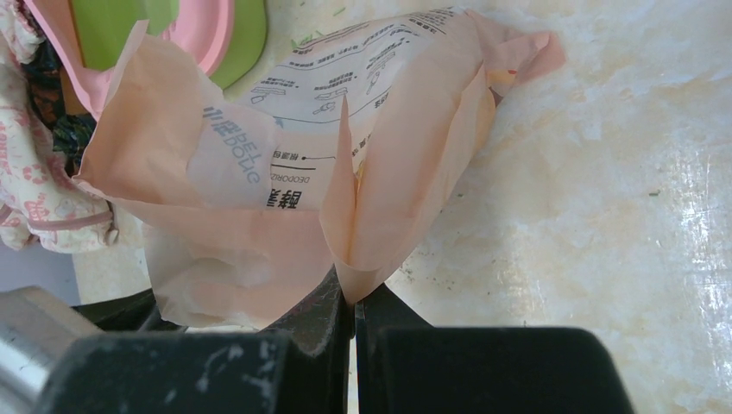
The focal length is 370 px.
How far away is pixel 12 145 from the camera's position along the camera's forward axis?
1.710ft

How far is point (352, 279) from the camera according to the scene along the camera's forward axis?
11.1 centimetres

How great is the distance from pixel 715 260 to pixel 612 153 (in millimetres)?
93

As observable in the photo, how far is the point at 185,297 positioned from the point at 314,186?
0.276ft

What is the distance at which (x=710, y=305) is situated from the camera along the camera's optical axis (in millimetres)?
245

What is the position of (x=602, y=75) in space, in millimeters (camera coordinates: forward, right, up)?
(264, 169, 96)

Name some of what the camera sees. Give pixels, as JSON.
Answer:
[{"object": "peach bag", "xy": [345, 172]}]

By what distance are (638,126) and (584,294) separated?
12.7 centimetres

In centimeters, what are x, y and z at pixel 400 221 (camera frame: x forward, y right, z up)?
(14.1, 1.3, -0.4)

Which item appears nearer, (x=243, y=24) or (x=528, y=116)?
(x=528, y=116)

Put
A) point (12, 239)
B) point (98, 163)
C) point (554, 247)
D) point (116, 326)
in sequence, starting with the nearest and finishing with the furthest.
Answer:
point (98, 163)
point (116, 326)
point (554, 247)
point (12, 239)

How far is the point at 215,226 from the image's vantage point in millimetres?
182

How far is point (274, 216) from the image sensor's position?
0.188m

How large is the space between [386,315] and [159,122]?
0.162m

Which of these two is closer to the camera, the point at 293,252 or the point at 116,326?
the point at 293,252

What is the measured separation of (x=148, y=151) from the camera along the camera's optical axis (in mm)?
183

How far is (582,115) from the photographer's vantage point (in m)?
0.273

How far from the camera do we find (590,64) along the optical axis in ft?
0.877
